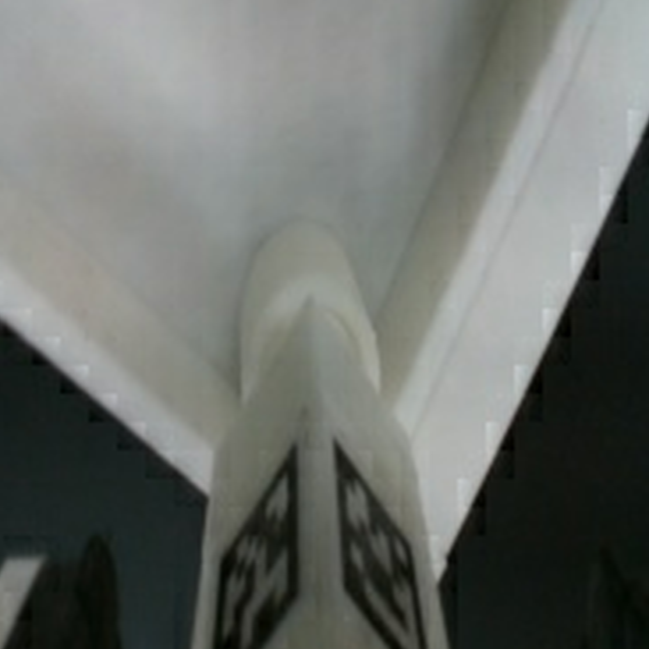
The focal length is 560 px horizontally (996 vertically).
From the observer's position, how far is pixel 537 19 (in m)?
0.138

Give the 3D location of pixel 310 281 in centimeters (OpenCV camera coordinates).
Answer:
(-0.3, -0.5, 12.0)

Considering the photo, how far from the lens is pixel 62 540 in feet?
0.534

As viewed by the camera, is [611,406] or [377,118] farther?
[611,406]

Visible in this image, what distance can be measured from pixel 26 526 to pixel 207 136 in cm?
8.2

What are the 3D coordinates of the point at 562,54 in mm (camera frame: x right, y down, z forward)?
(54, -35, 128)

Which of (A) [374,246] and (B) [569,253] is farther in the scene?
(A) [374,246]

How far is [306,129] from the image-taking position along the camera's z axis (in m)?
0.148

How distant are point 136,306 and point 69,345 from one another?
0.89 inches

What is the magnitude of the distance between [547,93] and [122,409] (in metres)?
0.106

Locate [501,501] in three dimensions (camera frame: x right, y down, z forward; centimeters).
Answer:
(5.8, 3.3, 18.5)

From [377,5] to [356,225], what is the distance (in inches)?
1.31

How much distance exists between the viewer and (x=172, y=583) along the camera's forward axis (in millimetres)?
172

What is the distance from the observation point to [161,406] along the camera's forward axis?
0.129 metres

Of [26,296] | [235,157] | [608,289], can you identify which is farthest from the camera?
[608,289]

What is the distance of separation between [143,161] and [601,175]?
11.2 centimetres

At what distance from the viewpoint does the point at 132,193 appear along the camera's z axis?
0.144m

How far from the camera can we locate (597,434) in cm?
18.5

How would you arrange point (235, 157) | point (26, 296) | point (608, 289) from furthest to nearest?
1. point (608, 289)
2. point (235, 157)
3. point (26, 296)

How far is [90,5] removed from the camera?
0.133m

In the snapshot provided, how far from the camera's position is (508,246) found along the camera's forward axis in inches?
5.30
